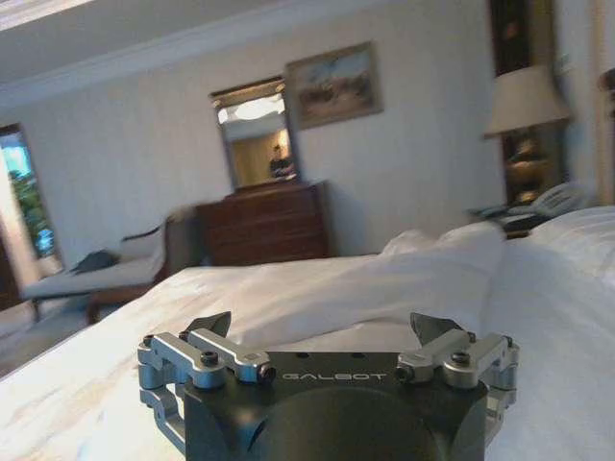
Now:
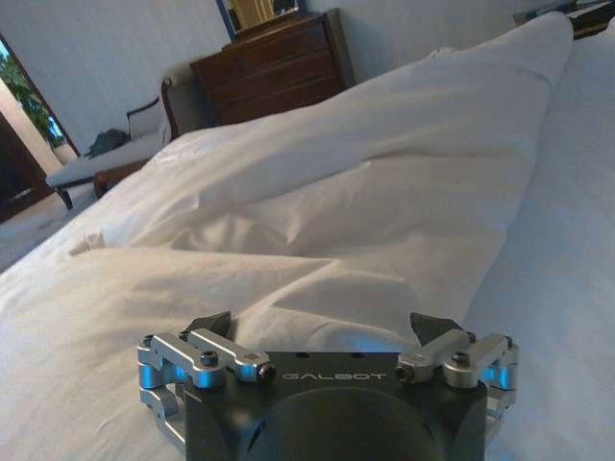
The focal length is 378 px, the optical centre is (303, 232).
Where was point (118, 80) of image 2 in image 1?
[123, 209]
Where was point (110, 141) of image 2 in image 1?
[100, 261]
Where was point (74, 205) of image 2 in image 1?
[43, 318]
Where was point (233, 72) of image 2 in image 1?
[231, 218]
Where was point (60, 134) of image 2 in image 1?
[45, 247]
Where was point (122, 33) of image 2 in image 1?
[139, 172]
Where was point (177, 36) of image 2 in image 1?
[186, 181]
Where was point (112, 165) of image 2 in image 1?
[97, 284]
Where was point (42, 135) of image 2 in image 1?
[31, 246]
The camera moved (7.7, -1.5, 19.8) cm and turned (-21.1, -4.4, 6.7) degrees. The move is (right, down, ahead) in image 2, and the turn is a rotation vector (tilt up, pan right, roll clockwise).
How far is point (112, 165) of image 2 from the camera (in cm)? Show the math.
Match in image 1: (97, 284)
Lens distortion: small
With the camera's turn undone = (97, 284) rotated by (21.1, 4.4, -6.7) degrees = (131, 166)
Parallax in x = 131 − 112 = 19 px
Pixels from centre = 131 − 303 = -172 px
Depth = (focal length × move right − pixels from centre × move ahead) ÷ parallax = (378 × 7.7 − (-172) × 19.8) ÷ 19 = (2910.6 − (-3405.6)) ÷ 19 = 6316.2 ÷ 19 = 332.4 cm
